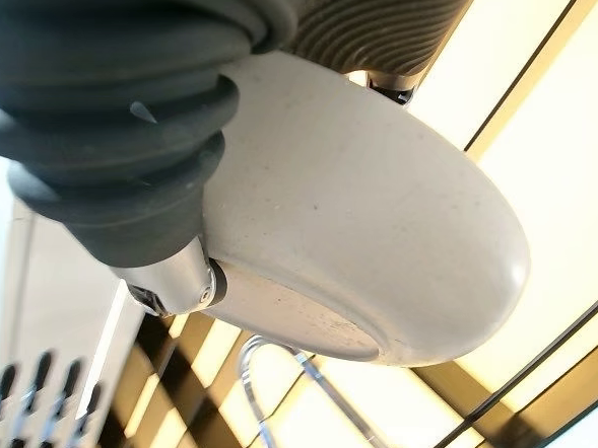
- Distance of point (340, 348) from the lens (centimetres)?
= 20.1
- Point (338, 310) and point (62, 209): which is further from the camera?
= point (338, 310)
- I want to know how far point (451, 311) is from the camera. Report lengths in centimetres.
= 9.1
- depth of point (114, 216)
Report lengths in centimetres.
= 5.9
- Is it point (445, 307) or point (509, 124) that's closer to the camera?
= point (445, 307)
